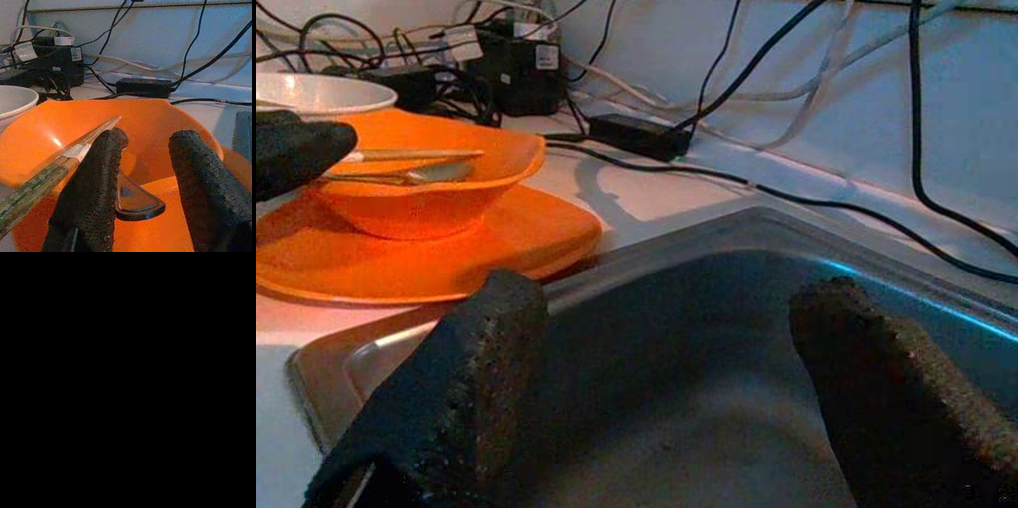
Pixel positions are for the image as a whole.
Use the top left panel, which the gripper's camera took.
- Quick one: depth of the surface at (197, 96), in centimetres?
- About 49.1 cm.
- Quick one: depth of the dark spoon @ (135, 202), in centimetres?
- That's 10.2 cm.
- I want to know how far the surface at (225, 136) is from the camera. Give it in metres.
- Depth: 0.330 m.
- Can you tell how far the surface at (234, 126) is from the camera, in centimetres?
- Close to 36.1 cm.
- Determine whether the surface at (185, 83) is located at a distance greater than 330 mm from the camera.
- Yes.
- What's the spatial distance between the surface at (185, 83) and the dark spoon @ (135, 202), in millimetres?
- Estimated: 447 mm.
